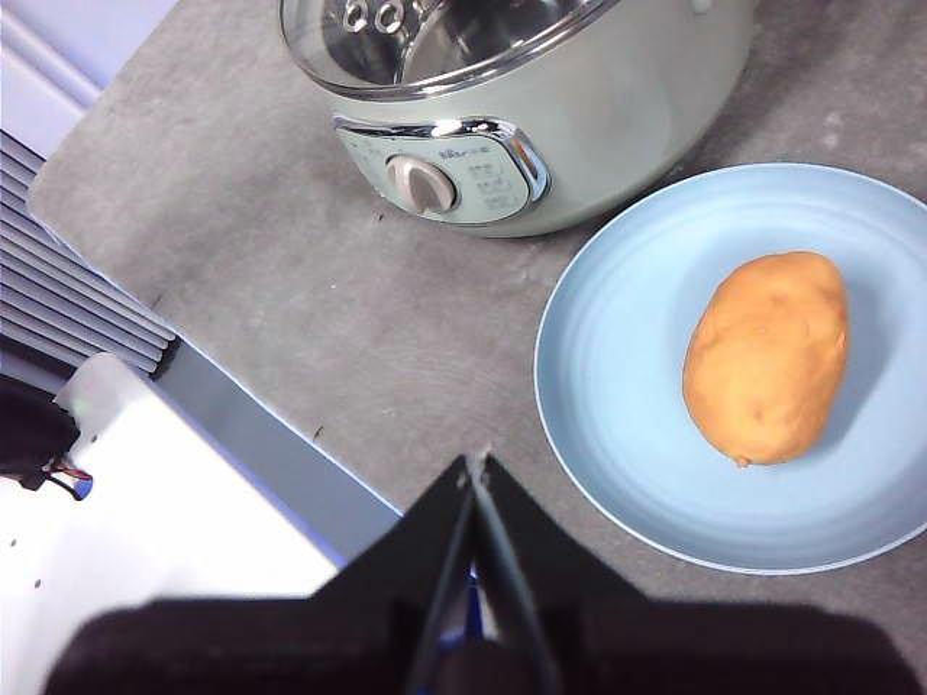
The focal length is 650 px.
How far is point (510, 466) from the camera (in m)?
0.35
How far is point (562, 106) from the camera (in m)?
0.30
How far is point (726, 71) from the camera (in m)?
0.34
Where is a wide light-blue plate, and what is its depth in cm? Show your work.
Pixel: (629, 300)
Opposite edges: (730, 168), (730, 569)
Size in pixels = 569 - 168 = 401 px
Actual size ≈ 19.9 cm
Distance from the camera = focal length · actual size / size in pixels = 650 · 19.9 / 401 = 32.3 cm
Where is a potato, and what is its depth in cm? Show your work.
Pixel: (768, 348)
Opposite edges: (766, 257), (766, 462)
Size in pixels = 462 - 257 = 205 px
Actual size ≈ 8.7 cm
Distance from the camera = focal length · actual size / size in pixels = 650 · 8.7 / 205 = 27.6 cm
